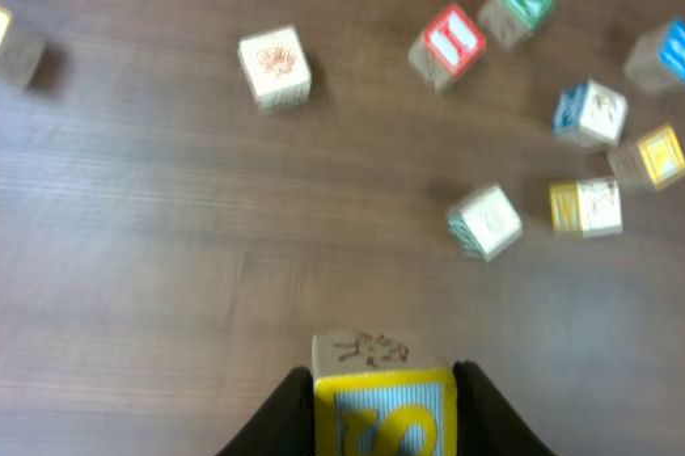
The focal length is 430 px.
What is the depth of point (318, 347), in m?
0.104
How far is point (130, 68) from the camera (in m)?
0.239
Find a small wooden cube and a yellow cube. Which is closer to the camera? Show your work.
Small wooden cube: at (385, 384), depth ≈ 8.0 cm
Yellow cube: at (586, 198), depth ≈ 26.6 cm
Depths: 8.0 < 26.6
Closer: small wooden cube
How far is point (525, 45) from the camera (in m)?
0.288
